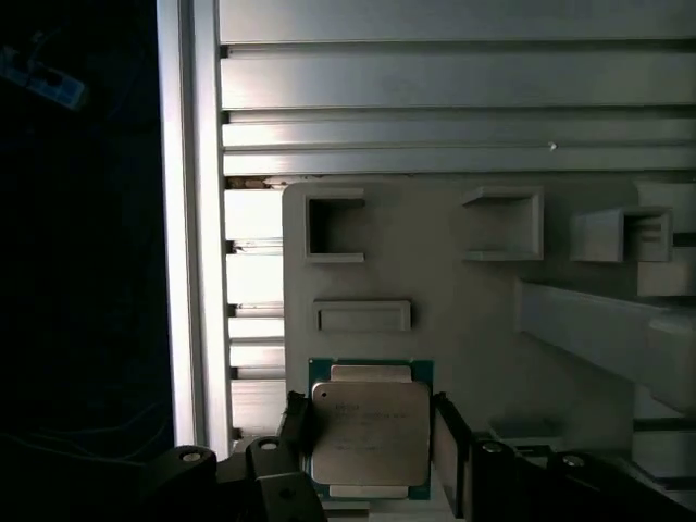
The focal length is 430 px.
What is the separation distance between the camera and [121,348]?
43.15 inches

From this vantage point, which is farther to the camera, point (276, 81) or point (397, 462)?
point (276, 81)

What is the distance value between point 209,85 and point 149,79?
96.4cm

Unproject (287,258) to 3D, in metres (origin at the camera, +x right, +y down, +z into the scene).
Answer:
(-0.035, -0.007, 0.260)

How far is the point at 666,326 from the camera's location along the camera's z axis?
13.0 centimetres

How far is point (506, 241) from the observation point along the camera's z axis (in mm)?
256

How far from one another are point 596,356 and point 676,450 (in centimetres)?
16.7

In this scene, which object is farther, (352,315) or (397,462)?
(352,315)

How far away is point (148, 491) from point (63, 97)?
126.1cm

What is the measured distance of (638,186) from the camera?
0.871 ft

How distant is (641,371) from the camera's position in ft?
0.468

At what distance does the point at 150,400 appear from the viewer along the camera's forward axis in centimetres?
110.5

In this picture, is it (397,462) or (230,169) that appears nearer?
(397,462)

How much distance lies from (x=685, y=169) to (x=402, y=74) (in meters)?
0.185

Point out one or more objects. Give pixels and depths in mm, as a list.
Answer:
- cpu [368,433]: 150 mm
- grey holder plate [458,326]: 262 mm

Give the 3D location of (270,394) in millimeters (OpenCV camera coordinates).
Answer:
(-48, 79, 271)

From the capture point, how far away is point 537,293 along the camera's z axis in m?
0.236

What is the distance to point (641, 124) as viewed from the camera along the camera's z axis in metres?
0.263
